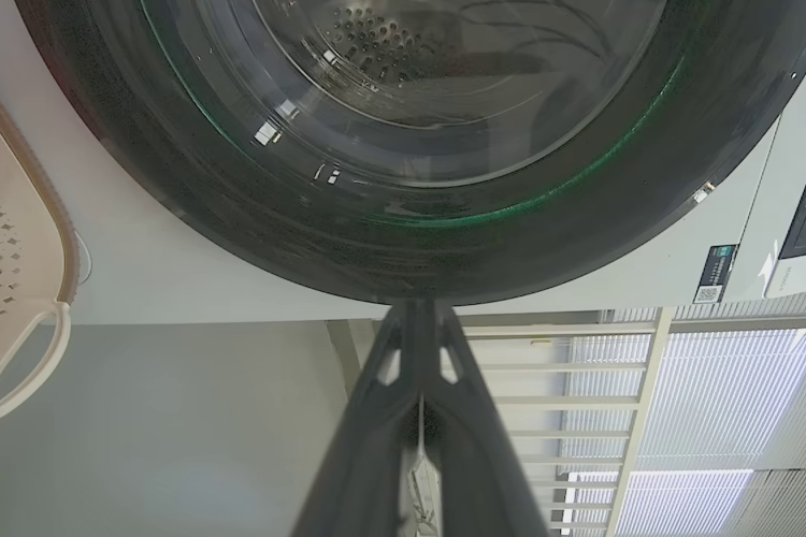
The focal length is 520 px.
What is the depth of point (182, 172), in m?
0.352
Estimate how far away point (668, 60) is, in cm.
31.3
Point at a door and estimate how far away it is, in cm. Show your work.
Location: (752, 69)
Endpoints: (63, 78), (803, 78)
Size in pixels = 803 - 63 = 740 px
Real size ~ 43.5 cm
Distance = focal length * real size / size in pixels = 520 * 43.5 / 740 = 30.6 cm
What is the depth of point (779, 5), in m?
0.266
